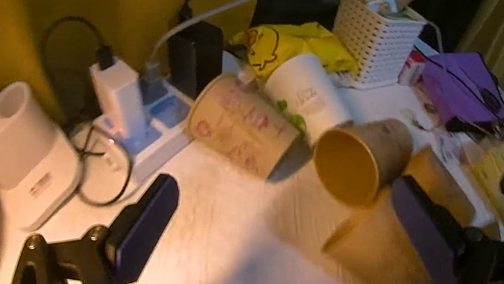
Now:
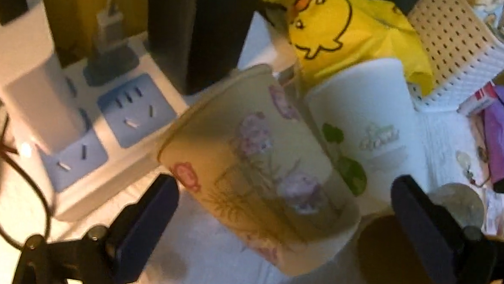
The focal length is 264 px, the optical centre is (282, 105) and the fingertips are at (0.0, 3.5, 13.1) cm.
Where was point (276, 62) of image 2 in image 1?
[244, 77]
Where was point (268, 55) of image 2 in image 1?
[238, 74]
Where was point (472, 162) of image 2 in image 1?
[417, 114]
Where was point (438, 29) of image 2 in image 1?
[352, 28]
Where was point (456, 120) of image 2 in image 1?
[397, 89]
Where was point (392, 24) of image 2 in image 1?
[313, 35]
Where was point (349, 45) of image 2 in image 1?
[280, 55]
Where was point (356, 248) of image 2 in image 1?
[315, 167]
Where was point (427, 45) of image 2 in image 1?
[349, 42]
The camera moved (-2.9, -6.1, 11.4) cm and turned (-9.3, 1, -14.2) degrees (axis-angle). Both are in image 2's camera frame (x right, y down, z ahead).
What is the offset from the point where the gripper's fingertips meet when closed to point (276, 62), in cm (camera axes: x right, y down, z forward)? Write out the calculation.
Match in image 1: (244, 77)
Lens distortion: small
Corrected for the turn = (244, 77) rotated by (9.3, -1, 14.2) degrees = (252, 23)
Shift in y = 23 - 62 = -39 px
Pixels from centre = 23 - 105 = -82 px
Depth = (focal length × move down - pixels from centre × move ahead) / shift = (264 × (-6.1) - (-82) × 11.4) / (-39) = (-1610.4 - (-934.8)) / (-39) = -675.6 / (-39) = 17.3 cm
Right of the camera = (x - centre x) × depth / focal length = (276 - 282) × 17.3 / 264 = -0.4 cm
Down from the camera = (y - centre y) × depth / focal length = (62 - 105) × 17.3 / 264 = -2.8 cm
Offset = (right, down, depth) - fingertips = (-0.4, -2.8, 17.3) - (0.0, 3.5, 13.1) = (-0.4, -6.3, 4.2) cm
Between the fingers? no
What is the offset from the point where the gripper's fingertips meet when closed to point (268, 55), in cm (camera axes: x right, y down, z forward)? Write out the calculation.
Match in image 1: (238, 74)
Lens distortion: small
Corrected for the turn = (238, 74) rotated by (9.3, -1, 14.2) degrees = (246, 19)
Shift in y = 19 - 55 = -36 px
Pixels from centre = 19 - 105 = -86 px
Depth = (focal length × move down - pixels from centre × move ahead) / shift = (264 × (-6.1) - (-86) × 11.4) / (-36) = (-1610.4 - (-980.4)) / (-36) = -630 / (-36) = 17.5 cm
Right of the camera = (x - centre x) × depth / focal length = (268 - 282) × 17.5 / 264 = -0.9 cm
Down from the camera = (y - centre y) × depth / focal length = (55 - 105) × 17.5 / 264 = -3.3 cm
Offset = (right, down, depth) - fingertips = (-0.9, -3.3, 17.5) - (0.0, 3.5, 13.1) = (-0.9, -6.8, 4.4) cm
Between the fingers? no
